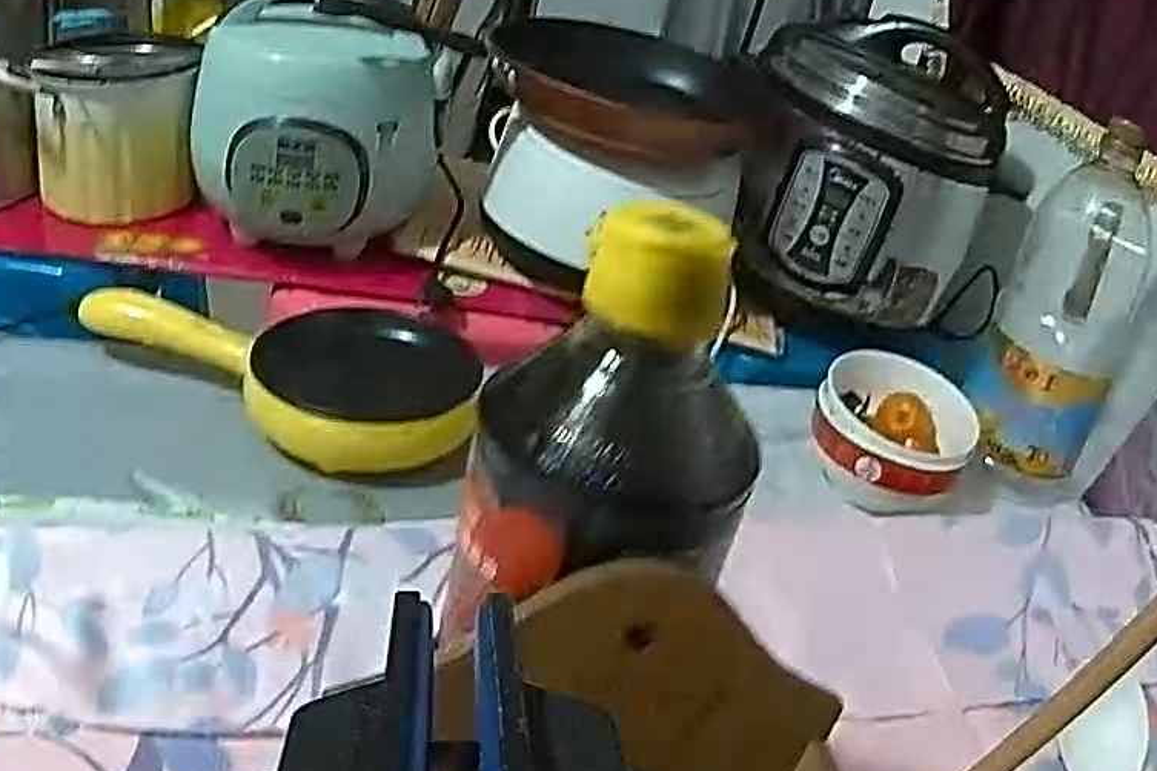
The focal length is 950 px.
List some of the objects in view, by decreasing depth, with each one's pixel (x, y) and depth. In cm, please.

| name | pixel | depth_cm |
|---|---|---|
| black electric pressure cooker | [862, 198] | 73.9 |
| clear plastic oil bottle | [1039, 384] | 58.7 |
| yellow frying pan | [355, 390] | 57.5 |
| red and white bowl | [871, 472] | 56.8 |
| dark sauce bottle | [621, 436] | 22.1 |

